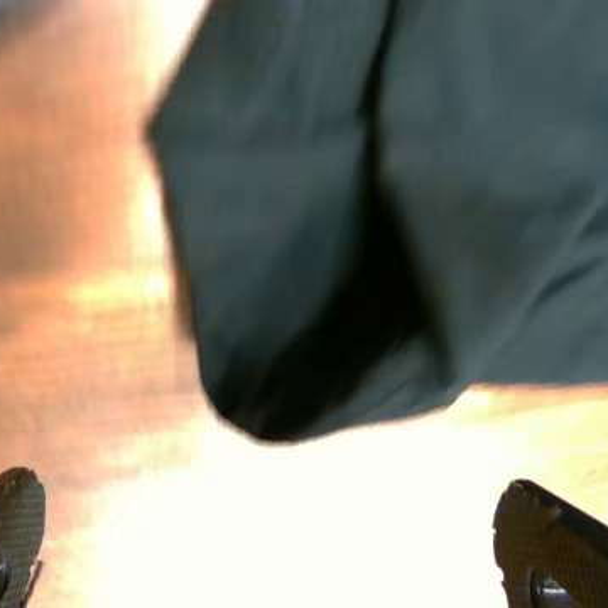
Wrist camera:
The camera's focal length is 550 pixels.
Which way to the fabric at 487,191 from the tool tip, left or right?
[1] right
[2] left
1
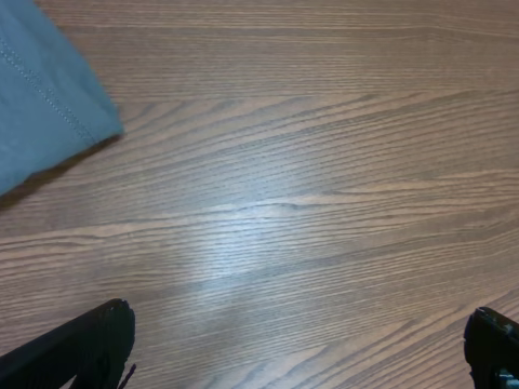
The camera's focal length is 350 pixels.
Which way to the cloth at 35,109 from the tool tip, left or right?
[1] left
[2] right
1
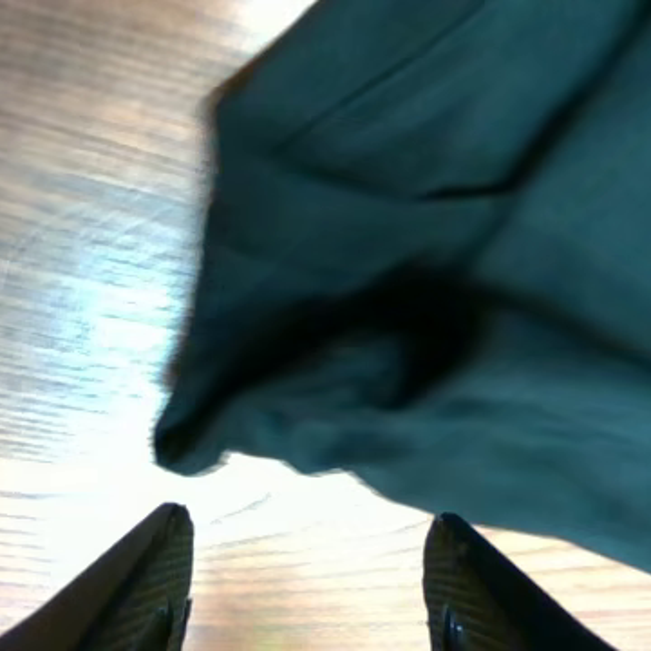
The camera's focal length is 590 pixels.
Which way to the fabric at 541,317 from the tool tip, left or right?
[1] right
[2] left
1
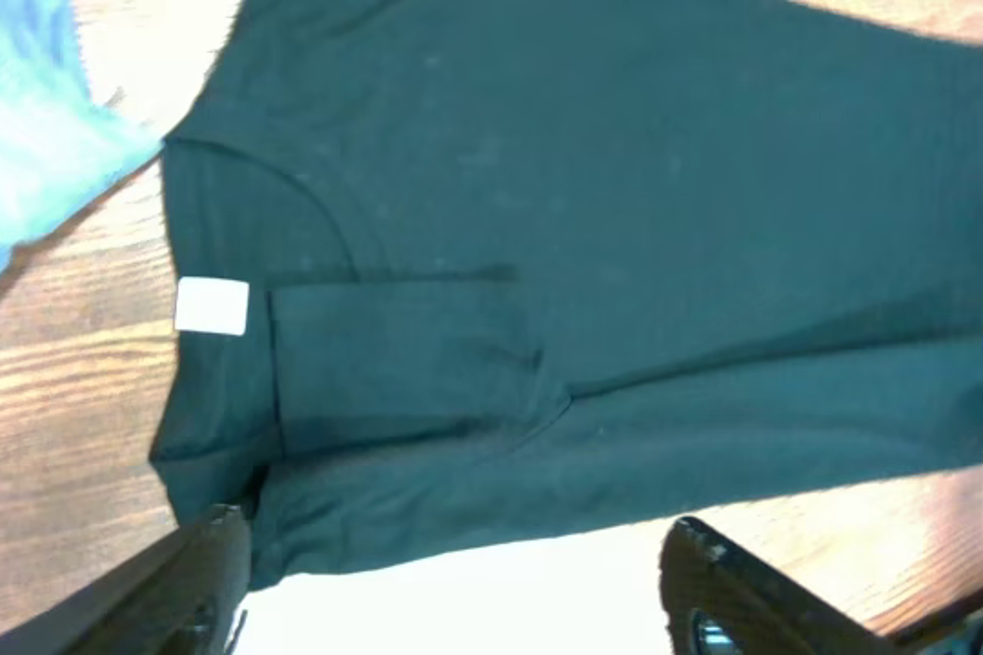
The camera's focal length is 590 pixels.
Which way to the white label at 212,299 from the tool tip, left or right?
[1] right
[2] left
2
